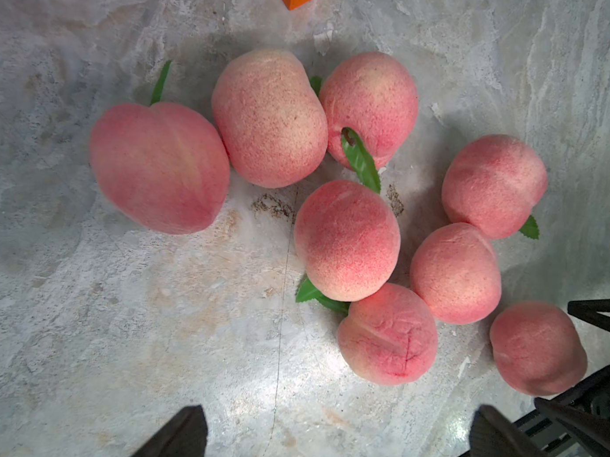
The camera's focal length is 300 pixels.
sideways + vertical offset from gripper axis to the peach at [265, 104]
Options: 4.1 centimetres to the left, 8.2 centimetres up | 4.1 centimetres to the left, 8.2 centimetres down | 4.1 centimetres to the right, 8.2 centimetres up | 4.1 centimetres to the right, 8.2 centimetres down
4.1 centimetres to the left, 8.2 centimetres up

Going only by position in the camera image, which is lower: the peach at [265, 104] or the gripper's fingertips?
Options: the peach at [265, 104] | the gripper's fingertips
the gripper's fingertips

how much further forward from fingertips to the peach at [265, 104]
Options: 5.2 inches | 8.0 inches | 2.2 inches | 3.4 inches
5.2 inches

